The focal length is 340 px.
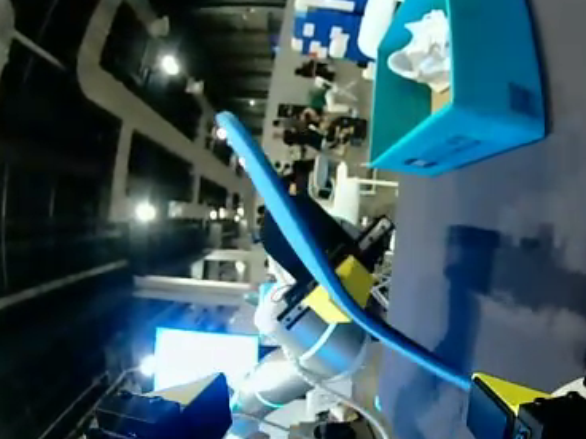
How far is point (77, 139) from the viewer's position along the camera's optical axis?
4.58m

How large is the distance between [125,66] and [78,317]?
14.584ft

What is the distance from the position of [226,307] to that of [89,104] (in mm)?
4453

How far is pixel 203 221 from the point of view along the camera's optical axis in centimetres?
732.2

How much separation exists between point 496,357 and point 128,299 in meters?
6.75

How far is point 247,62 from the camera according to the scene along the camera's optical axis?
7.08 meters

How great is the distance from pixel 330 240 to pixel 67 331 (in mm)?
5912

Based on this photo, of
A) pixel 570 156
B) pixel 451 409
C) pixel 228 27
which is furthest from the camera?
pixel 228 27

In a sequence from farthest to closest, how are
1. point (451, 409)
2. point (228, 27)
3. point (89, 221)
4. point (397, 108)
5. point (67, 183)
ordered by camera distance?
point (228, 27), point (89, 221), point (67, 183), point (397, 108), point (451, 409)

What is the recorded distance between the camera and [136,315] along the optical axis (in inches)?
238.95

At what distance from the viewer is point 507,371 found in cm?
34.6

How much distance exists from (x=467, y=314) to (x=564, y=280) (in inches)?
8.82

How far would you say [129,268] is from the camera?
19.812 ft

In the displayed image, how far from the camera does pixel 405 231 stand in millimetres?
823

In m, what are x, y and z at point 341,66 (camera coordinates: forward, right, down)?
(5.482, 0.759, -2.745)

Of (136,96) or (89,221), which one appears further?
(136,96)

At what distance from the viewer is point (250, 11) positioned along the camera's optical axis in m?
6.10

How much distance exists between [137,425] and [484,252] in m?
0.51

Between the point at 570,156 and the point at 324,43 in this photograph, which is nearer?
the point at 570,156

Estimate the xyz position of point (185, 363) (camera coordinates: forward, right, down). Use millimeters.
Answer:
(1784, -664, 820)

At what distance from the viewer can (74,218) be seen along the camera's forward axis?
4714 mm

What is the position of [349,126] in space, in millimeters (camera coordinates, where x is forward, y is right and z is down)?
(4839, 805, -1404)

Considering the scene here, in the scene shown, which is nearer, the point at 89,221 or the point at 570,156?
the point at 570,156
